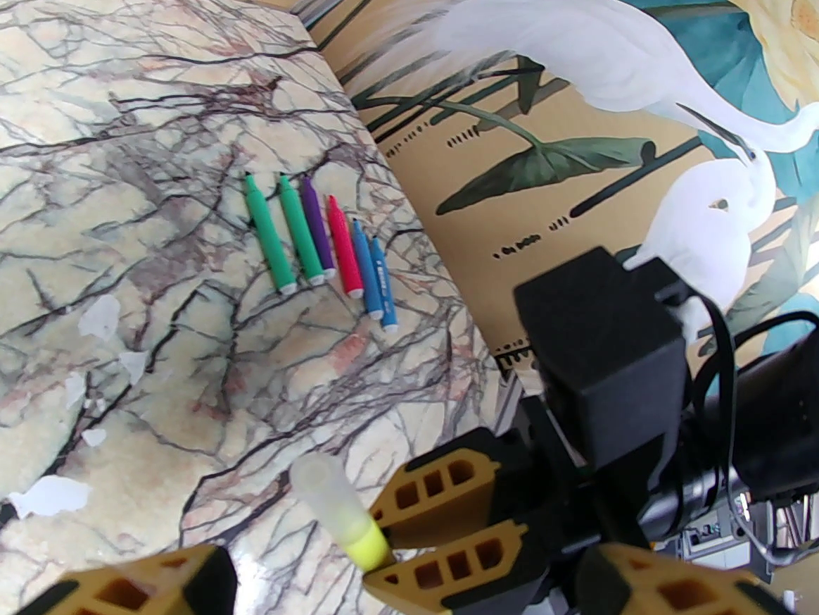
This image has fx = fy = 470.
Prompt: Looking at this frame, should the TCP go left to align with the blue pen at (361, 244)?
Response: Yes.

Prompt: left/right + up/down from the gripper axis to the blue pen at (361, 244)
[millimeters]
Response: 27 mm to the left; 52 mm down.

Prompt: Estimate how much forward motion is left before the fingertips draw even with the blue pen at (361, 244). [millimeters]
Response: About 433 mm.

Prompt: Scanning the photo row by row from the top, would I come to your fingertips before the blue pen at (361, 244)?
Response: No.

